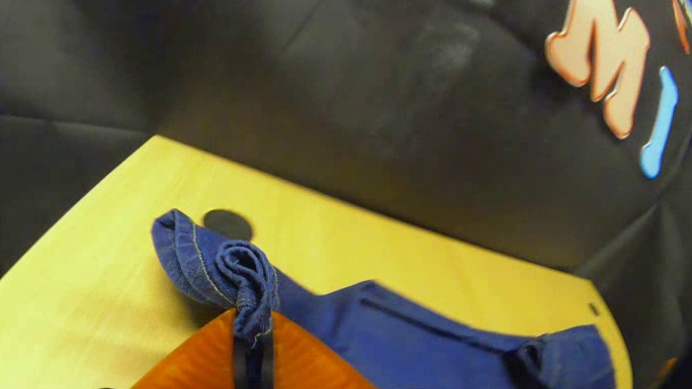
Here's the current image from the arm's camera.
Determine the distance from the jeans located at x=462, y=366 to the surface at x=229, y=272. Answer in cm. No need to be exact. about 26 centimeters
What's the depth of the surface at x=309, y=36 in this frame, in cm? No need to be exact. about 31 centimeters
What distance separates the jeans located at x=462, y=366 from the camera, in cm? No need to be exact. about 26 centimeters
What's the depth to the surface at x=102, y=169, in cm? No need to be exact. about 34 centimeters
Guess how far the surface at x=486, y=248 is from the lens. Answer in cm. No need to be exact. about 55 centimeters
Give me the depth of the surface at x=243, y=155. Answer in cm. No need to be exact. about 40 centimeters
